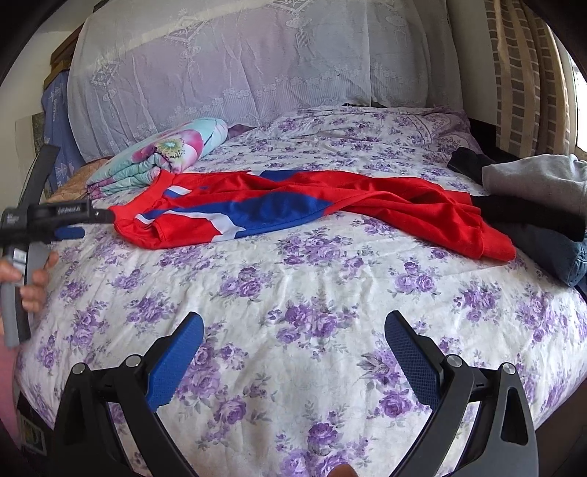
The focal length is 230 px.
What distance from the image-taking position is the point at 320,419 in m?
0.105

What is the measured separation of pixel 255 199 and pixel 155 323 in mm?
222

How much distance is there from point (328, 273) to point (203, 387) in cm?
14.5

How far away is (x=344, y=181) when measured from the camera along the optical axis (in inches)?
14.50

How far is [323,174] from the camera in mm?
389

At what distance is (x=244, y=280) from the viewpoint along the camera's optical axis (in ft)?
0.696

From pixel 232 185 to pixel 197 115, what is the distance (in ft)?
2.235

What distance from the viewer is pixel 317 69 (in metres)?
0.634

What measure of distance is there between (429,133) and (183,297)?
84.2 centimetres

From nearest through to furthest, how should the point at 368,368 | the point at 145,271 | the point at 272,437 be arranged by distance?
the point at 272,437
the point at 368,368
the point at 145,271

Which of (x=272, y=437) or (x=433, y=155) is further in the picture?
(x=433, y=155)

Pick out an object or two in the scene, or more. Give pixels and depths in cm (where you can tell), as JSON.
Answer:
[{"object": "curtain", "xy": [521, 73]}, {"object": "quilt", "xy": [165, 154], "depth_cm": 48.4}, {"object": "lace-covered headboard", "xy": [257, 66]}, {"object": "pants", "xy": [294, 213], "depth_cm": 29.1}]

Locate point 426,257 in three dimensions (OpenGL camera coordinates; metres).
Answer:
(0.143, -0.008, -0.215)

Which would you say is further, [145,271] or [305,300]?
[145,271]

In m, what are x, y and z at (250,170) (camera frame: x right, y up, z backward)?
(-0.102, 0.183, -0.491)

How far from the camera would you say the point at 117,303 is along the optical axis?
192mm

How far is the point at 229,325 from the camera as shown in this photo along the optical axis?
17.1 centimetres

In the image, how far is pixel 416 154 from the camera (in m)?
0.579
